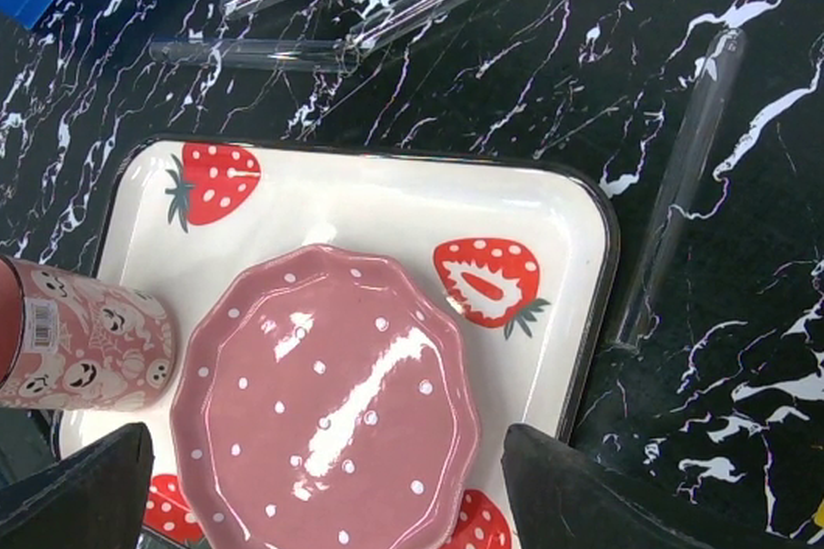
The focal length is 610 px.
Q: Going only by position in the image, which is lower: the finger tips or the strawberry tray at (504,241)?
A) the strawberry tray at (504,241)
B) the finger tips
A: B
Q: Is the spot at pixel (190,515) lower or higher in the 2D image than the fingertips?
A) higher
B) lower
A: B
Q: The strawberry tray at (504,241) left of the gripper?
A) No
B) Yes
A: A
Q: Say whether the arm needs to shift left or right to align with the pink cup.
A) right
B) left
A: B
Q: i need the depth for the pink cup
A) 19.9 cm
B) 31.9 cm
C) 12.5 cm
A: B
